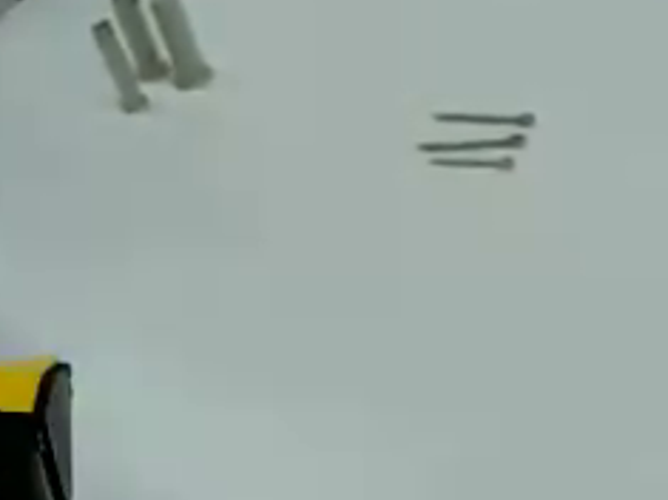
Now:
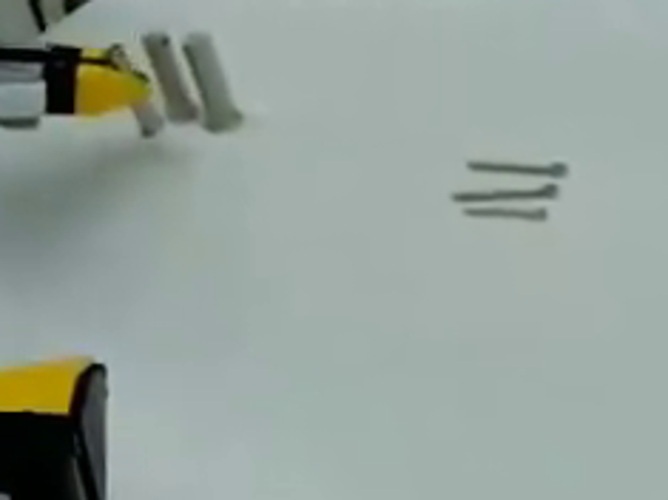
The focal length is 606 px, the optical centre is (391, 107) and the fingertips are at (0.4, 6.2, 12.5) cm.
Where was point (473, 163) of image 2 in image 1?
[440, 114]
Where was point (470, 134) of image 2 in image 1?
[439, 87]
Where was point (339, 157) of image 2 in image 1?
[307, 110]
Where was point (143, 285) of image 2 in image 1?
[114, 245]
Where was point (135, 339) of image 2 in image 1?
[104, 300]
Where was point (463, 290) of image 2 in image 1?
[429, 241]
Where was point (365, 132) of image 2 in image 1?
[333, 85]
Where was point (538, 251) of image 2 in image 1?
[506, 203]
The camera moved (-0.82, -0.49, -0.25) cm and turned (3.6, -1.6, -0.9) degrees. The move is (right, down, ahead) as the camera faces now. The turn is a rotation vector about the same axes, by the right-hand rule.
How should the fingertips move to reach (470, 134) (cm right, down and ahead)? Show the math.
Match in image 1: (439, 87)
Lens distortion: small
Corrected for the turn = (439, 87) rotated by (-3.6, 1.6, 0.9) degrees = (456, 126)
Disparity in x = 456 - 470 = -14 px
Pixels from centre = 456 - 391 = 65 px
Depth = (focal length · move right - pixels from centre · move ahead) / disparity = (606 · (-0.82) - 65 · (-0.25)) / (-14) = (-496.92 - (-16.25)) / (-14) = -480.67 / (-14) = 34.3 cm
Right of the camera = (x - centre x) · depth / focal length = (470 - 391) · 34.3 / 606 = 4.5 cm
Down from the camera = (y - centre y) · depth / focal length = (134 - 107) · 34.3 / 606 = 1.5 cm
From the fingertips = (right, down, depth) - fingertips = (4.5, 1.5, 34.3) - (0.4, 6.2, 12.5) = (4.1, -4.7, 21.8) cm
Would the fingertips close on that exact spot? no
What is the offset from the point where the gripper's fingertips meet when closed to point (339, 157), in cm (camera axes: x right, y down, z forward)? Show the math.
Match in image 1: (307, 110)
Lens distortion: small
Corrected for the turn = (307, 110) rotated by (-3.6, 1.6, 0.9) degrees = (324, 147)
Disparity in x = 324 - 339 = -15 px
Pixels from centre = 324 - 391 = -67 px
Depth = (focal length · move right - pixels from centre · move ahead) / disparity = (606 · (-0.82) - (-67) · (-0.25)) / (-15) = (-496.92 - 16.75) / (-15) = -513.67 / (-15) = 34.2 cm
Right of the camera = (x - centre x) · depth / focal length = (339 - 391) · 34.2 / 606 = -2.9 cm
Down from the camera = (y - centre y) · depth / focal length = (157 - 107) · 34.2 / 606 = 2.8 cm
From the fingertips = (right, down, depth) - fingertips = (-2.9, 2.8, 34.2) - (0.4, 6.2, 12.5) = (-3.3, -3.4, 21.7) cm
Would the fingertips close on that exact spot? no
